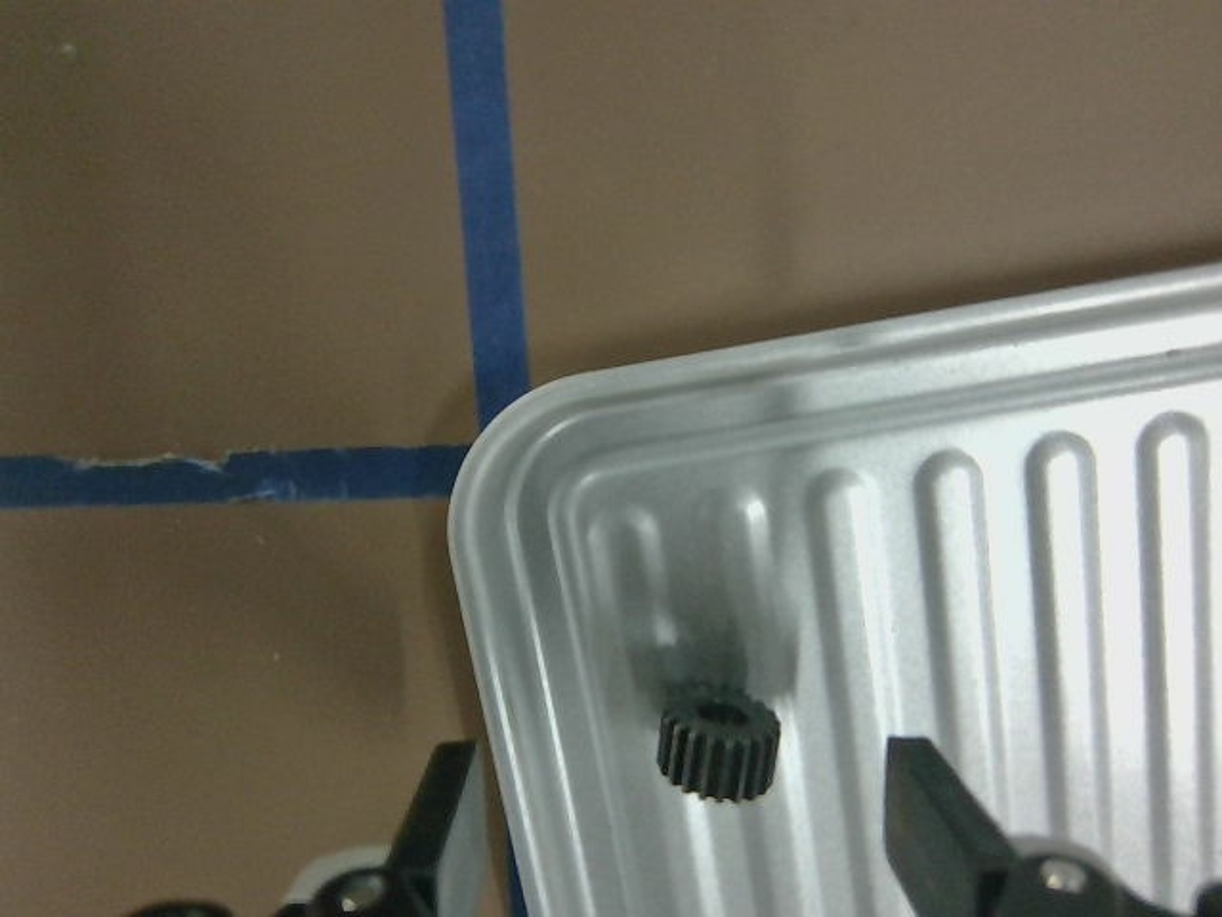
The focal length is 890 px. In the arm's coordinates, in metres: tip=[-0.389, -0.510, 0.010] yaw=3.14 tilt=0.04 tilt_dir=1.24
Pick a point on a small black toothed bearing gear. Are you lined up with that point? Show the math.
Small black toothed bearing gear: pixel (718, 736)
Going straight down, the gripper lands at: (680, 778)
Gap right in the image ≈ 0.007 m
Gap up in the image ≈ 0.011 m
Image right, in the arm's axes = (cos(yaw), sin(yaw)) = (cos(3.14), sin(3.14)) = (-1.000, 0.002)
Image up, in the arm's axes = (-sin(yaw), cos(yaw)) = (-0.002, -1.000)
Move = gap right * image right + gap up * image up = 0.007 * (-1.000, 0.002) + 0.011 * (-0.002, -1.000) = (-0.007, -0.011) m
Target = tip + move = (-0.389, -0.510) + (-0.007, -0.011) = (-0.396, -0.521) m
Length of the move = sqrt((-0.007)^2 + (-0.011)^2) = 0.013 m
Lined up (within 0.02 m)? 0.013 < 0.02, so yes
